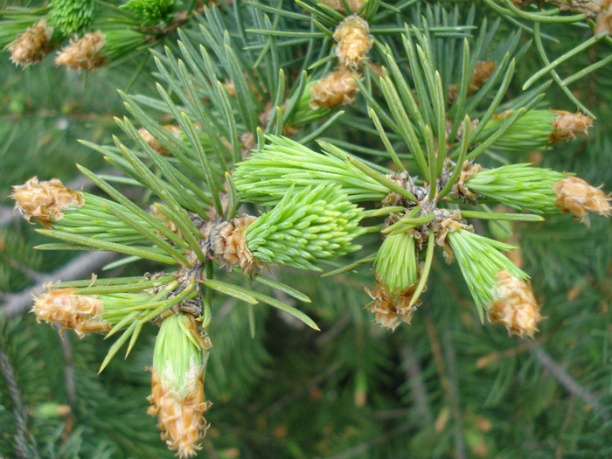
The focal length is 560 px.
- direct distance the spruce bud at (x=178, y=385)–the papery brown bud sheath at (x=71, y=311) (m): 0.020
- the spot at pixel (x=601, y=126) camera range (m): 0.147
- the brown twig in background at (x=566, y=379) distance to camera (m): 0.178
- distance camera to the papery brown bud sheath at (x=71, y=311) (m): 0.085
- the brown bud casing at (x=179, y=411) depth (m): 0.084
